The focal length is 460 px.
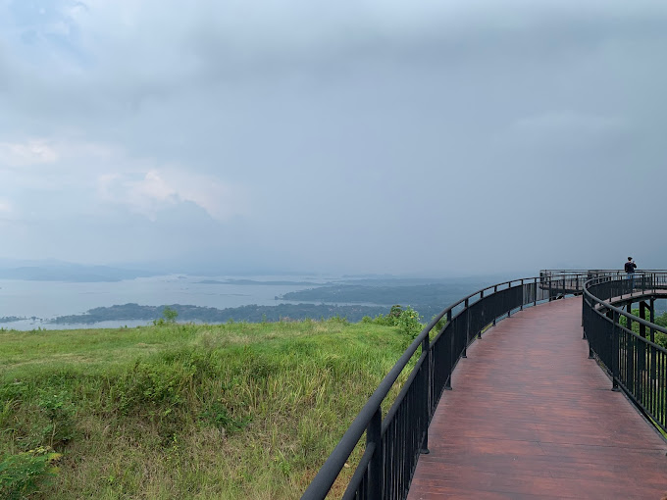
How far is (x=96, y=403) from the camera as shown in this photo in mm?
10719

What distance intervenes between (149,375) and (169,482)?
9.95 ft

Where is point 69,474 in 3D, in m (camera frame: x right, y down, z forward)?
(-5.35, 4.53, 9.32)

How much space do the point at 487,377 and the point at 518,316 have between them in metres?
10.4

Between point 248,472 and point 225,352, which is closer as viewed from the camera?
point 248,472

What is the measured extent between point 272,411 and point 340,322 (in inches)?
474

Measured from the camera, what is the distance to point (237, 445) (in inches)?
390

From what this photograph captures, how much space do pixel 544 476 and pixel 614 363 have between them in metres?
3.68

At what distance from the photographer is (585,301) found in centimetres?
1170

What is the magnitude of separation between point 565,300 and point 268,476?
20912 millimetres

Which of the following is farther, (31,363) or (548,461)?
(31,363)

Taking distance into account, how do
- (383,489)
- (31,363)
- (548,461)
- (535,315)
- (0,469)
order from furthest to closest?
(535,315) > (31,363) > (0,469) > (548,461) > (383,489)

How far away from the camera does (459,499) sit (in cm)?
397

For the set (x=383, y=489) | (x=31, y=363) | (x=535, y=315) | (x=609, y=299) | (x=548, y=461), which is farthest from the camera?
(x=609, y=299)

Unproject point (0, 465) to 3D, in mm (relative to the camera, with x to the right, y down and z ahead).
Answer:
(-5344, 3455, 7395)

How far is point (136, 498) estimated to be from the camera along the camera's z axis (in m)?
8.68

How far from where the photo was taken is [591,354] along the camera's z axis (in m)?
9.77

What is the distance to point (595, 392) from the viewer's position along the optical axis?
7262 millimetres

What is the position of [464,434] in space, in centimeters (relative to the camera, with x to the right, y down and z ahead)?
(155, 219, 545)

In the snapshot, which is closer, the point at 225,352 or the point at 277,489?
the point at 277,489

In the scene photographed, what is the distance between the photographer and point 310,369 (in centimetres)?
1253

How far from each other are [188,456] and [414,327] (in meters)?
13.7

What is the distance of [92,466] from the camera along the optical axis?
9.46 metres
